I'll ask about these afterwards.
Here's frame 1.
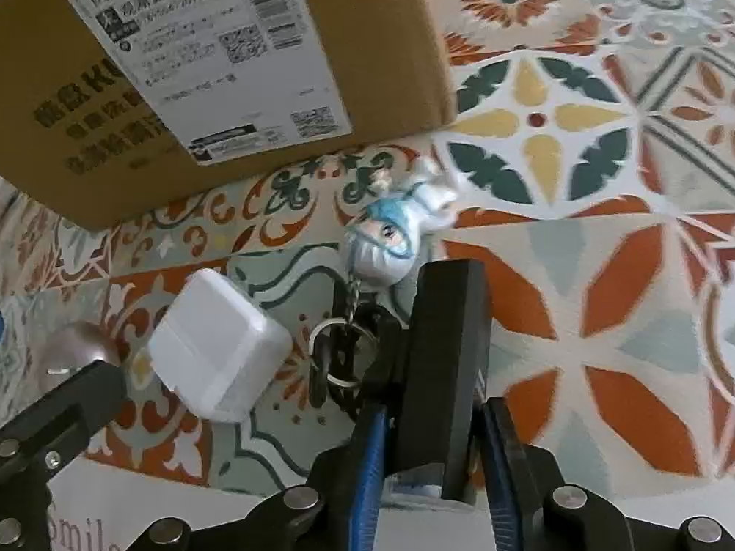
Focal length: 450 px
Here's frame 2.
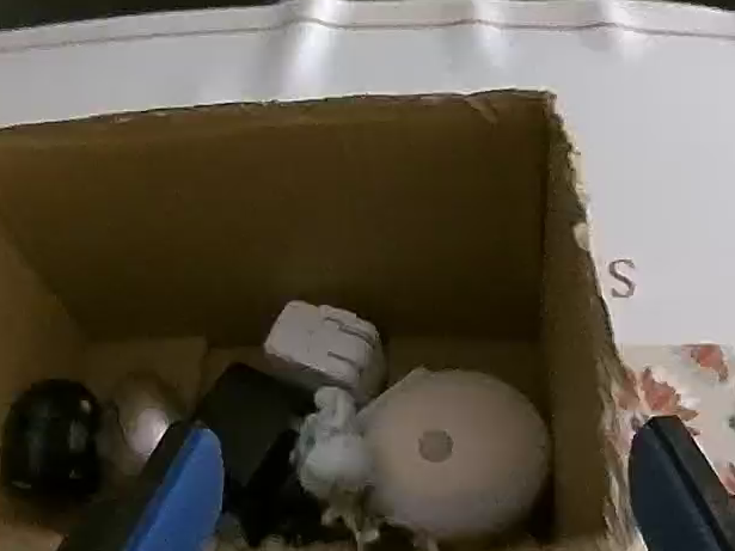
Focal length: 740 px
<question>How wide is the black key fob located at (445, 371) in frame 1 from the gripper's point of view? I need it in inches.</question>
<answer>0.8 in</answer>
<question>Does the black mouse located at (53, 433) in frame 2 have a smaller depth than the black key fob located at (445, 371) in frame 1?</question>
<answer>no</answer>
